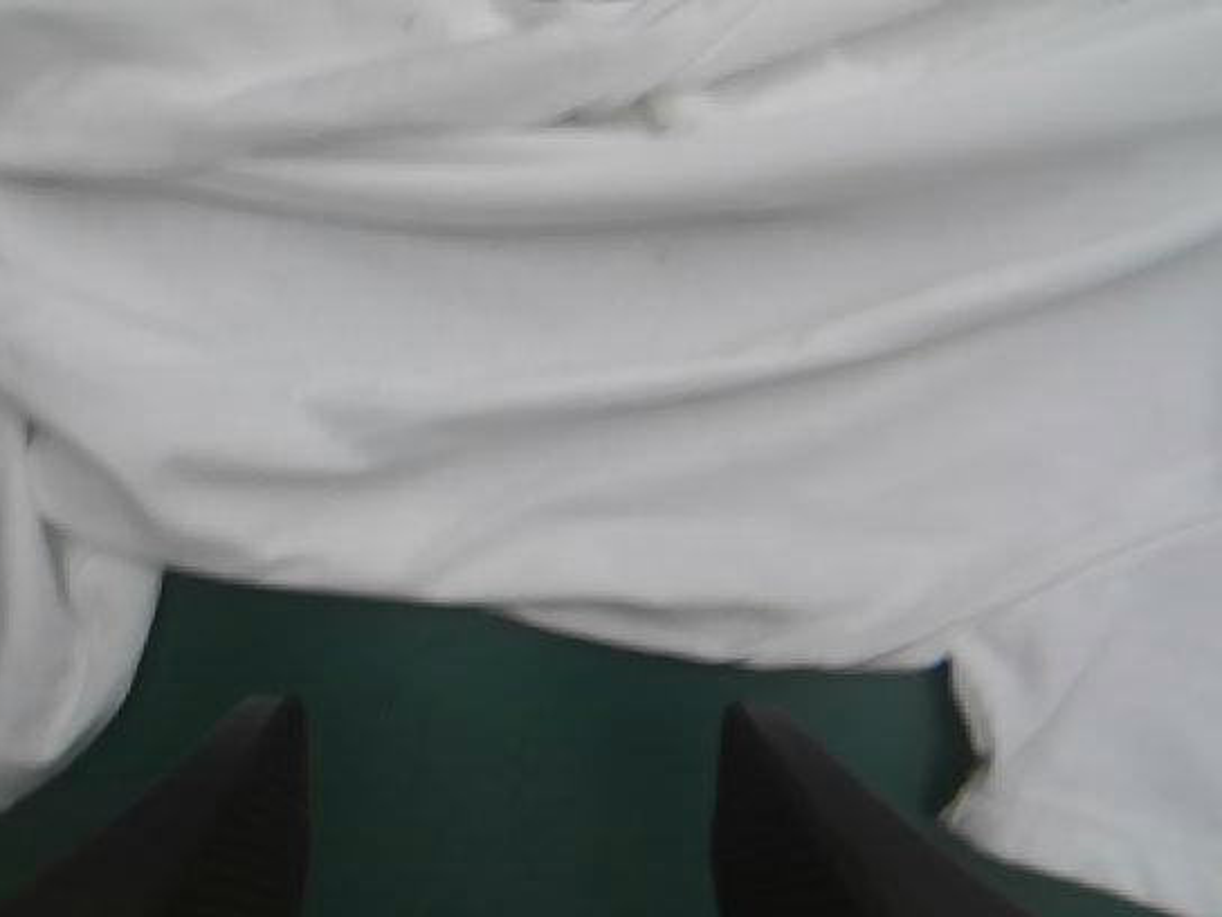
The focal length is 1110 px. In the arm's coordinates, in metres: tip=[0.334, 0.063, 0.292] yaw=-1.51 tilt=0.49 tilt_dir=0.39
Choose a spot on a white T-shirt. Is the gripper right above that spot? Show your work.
White T-shirt: pixel (755, 331)
Going straight down, the gripper lands at: (621, 668)
Gap right in the image ≈ 0.039 m
Gap up in the image ≈ 0.101 m
Image right, in the arm's axes = (cos(yaw), sin(yaw)) = (cos(-1.51), sin(-1.51)) = (0.061, -0.998)
Image up, in the arm's axes = (-sin(yaw), cos(yaw)) = (0.998, 0.061)
Move = gap right · image right + gap up · image up = 0.039 · (0.061, -0.998) + 0.101 · (0.998, 0.061) = (0.103, -0.033) m
Goal = tip + move = (0.334, 0.063) + (0.103, -0.033) = (0.437, 0.030) m
Length of the move = √(0.103² + (-0.033)²) = 0.108 m
Lined up (within 0.02 m)? 0.108 ≥ 0.02, so no
